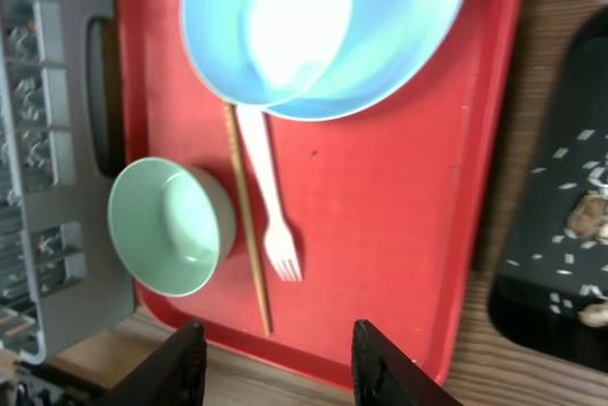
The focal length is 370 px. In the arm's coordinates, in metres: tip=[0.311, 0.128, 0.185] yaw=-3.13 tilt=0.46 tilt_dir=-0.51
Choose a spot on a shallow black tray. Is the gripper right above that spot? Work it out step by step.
Shallow black tray: at (595, 105)
Spot straight below the gripper: (383, 201)
Error right in the image ≈ 0.114 m
Error up in the image ≈ 0.066 m
Image right, in the arm's axes = (cos(yaw), sin(yaw)) = (cos(-3.13), sin(-3.13)) = (-1.000, -0.012)
Image up, in the arm's axes = (-sin(yaw), cos(yaw)) = (0.012, -1.000)
Move = error right · image right + error up · image up = 0.114 · (-1.000, -0.012) + 0.066 · (0.012, -1.000) = (-0.113, -0.067) m
New position = tip + move = (0.311, 0.128) + (-0.113, -0.067) = (0.198, 0.061) m
Length of the move = √((-0.113)² + (-0.067)²) = 0.131 m
Lined up (within 0.02 m)? 0.131 ≥ 0.02, so no
